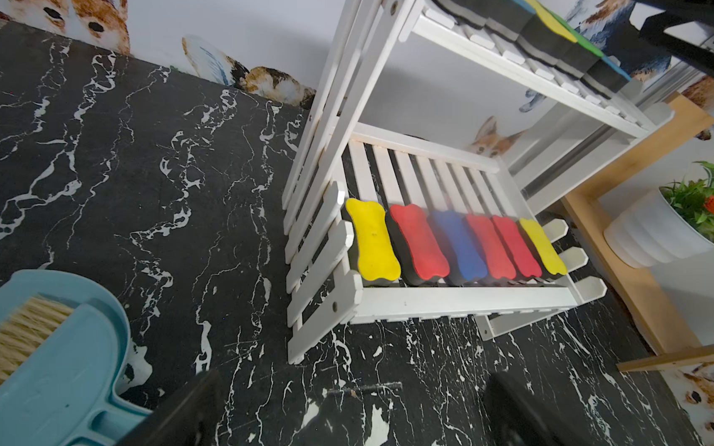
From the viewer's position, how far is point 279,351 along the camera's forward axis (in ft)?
0.95

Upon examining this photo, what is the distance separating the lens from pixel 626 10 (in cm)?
51.3

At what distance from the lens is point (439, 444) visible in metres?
0.30

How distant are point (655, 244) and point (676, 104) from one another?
9.23 inches

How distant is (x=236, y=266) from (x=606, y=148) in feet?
1.38

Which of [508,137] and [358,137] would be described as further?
[508,137]

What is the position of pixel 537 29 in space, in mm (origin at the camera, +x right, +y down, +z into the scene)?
(120, -120, 189)

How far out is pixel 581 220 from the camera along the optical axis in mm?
601

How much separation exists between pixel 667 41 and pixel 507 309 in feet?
0.88

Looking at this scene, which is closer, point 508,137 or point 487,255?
point 487,255

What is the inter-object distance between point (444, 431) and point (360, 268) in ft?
0.78

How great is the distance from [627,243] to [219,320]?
28.47 inches

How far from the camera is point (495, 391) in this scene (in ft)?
0.31

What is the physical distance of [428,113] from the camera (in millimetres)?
612

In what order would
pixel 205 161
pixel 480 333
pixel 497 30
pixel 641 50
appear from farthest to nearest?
pixel 641 50, pixel 480 333, pixel 205 161, pixel 497 30

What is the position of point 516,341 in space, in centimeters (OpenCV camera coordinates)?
(24.9, 17.3, 43.7)

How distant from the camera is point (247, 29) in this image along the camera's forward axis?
0.44m

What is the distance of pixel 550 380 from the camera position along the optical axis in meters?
0.42

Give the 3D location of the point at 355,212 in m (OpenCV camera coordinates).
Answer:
(-0.001, -0.008, 0.233)

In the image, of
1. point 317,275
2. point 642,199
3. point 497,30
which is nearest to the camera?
point 497,30

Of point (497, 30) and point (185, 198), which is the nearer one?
point (497, 30)

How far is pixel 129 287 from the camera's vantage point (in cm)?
26.8

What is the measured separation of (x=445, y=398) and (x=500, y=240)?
0.625 ft
